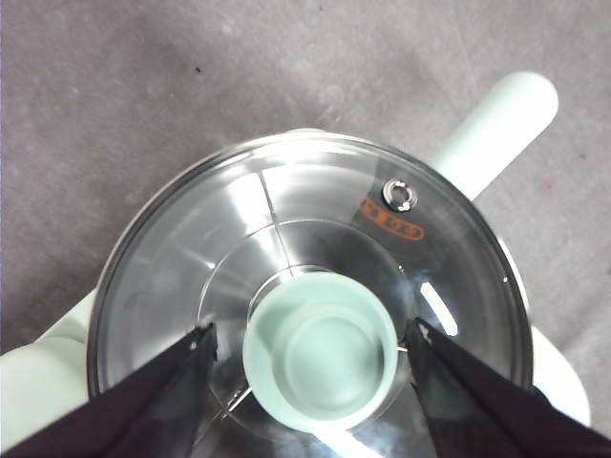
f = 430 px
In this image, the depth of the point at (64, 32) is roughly thirty-two centimetres.
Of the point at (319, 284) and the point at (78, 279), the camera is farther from the point at (78, 279).
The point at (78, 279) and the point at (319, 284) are twenty-three centimetres apart.
